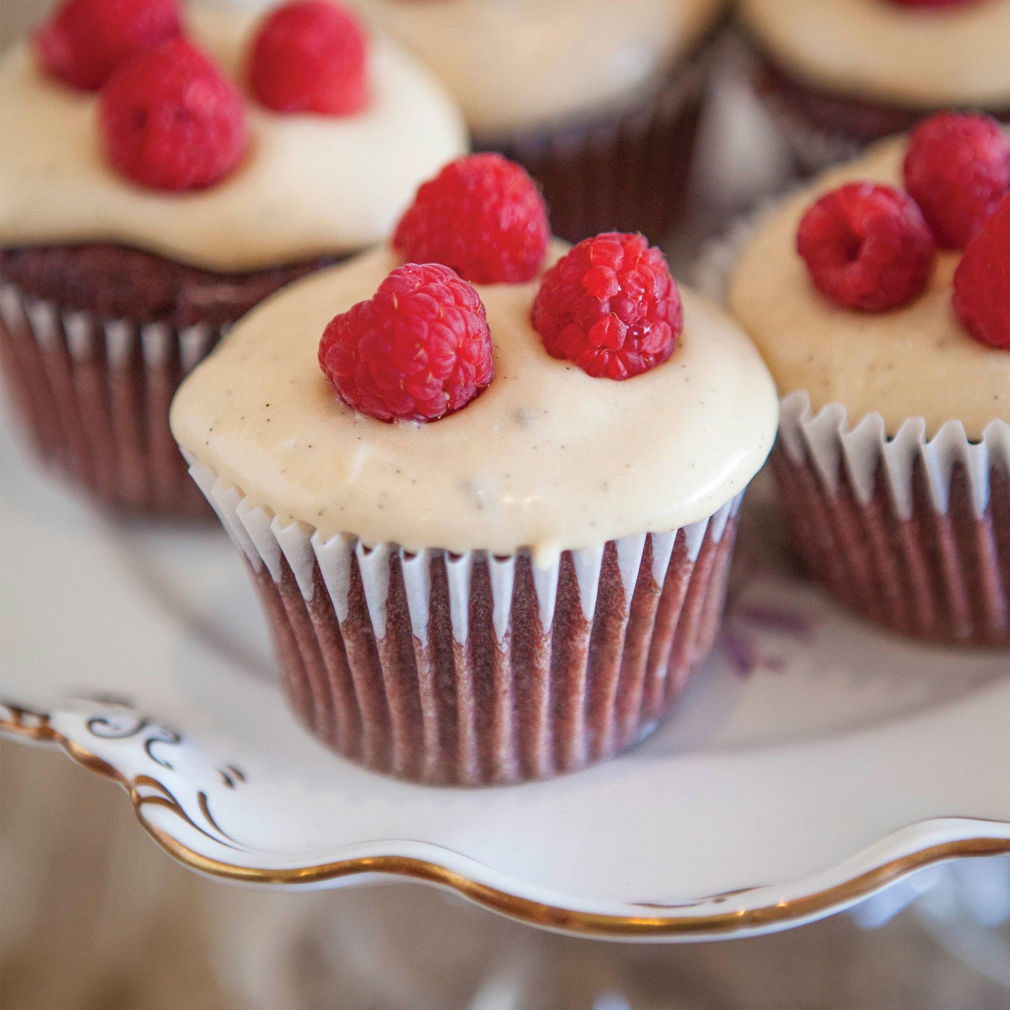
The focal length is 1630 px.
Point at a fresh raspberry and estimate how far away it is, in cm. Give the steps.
Position in the image: (410, 347)
Endpoints: (331, 384), (483, 313)
Size in pixels = √((483 − 331)² + (384 − 313)²) = 168 px
Physical size ≈ 1.9 cm
Depth = focal length × physical size / size in pixels = 1630 × 1.9 / 168 = 18.4 cm
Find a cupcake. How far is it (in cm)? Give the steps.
Position in the image: (485, 482)
Endpoints: (474, 779), (490, 153)
Size in pixels = √((490 − 474)² + (779 − 153)²) = 626 px
Physical size ≈ 7.6 cm
Depth = focal length × physical size / size in pixels = 1630 × 7.6 / 626 = 19.8 cm
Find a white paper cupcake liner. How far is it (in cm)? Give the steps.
Position in the image: (481, 641)
Endpoints: (274, 633), (707, 649)
Size in pixels = √((707 − 274)² + (649 − 633)²) = 433 px
Physical size ≈ 5.5 cm
Depth = focal length × physical size / size in pixels = 1630 × 5.5 / 433 = 20.7 cm
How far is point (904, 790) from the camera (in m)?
0.211
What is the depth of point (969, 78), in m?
0.265
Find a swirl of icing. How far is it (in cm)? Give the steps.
Position in the image: (489, 445)
Endpoints: (175, 420), (771, 440)
Size in pixels = √((771 − 175)² + (440 − 420)²) = 596 px
Physical size ≈ 7.1 cm
Depth = focal length × physical size / size in pixels = 1630 × 7.1 / 596 = 19.4 cm
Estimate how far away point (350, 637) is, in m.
0.206
